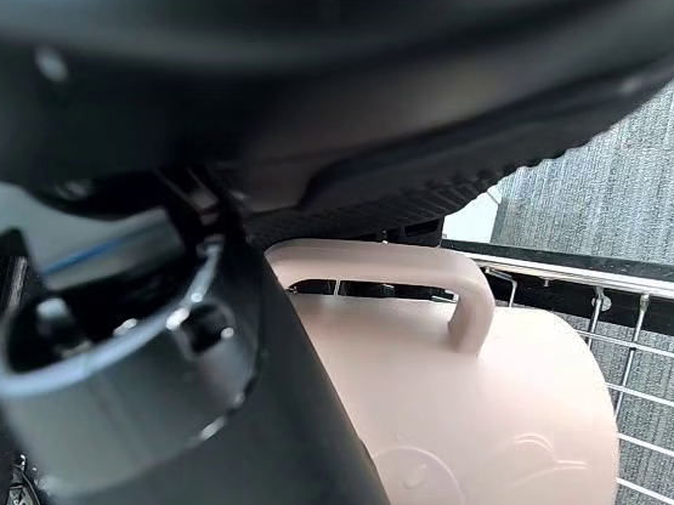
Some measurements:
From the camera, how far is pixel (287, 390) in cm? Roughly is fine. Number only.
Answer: 6
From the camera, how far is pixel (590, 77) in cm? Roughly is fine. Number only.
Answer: 5
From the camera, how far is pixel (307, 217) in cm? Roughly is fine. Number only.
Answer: 8
